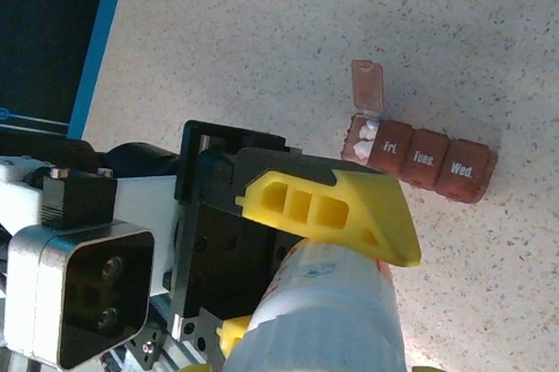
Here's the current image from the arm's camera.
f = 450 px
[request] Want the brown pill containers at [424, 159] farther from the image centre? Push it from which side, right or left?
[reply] Left.
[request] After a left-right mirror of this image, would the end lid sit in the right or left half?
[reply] Left.
